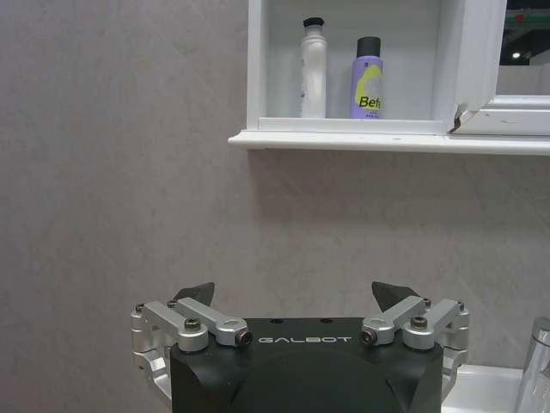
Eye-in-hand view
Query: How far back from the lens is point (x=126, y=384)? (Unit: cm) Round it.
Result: 69
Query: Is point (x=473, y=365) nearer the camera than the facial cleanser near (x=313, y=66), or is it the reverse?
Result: facial cleanser near (x=313, y=66)
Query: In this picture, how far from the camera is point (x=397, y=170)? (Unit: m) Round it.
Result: 0.55
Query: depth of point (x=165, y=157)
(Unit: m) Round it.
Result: 0.60
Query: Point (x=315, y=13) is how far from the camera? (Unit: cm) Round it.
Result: 54
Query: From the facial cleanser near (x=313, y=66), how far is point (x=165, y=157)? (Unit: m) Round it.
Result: 0.30
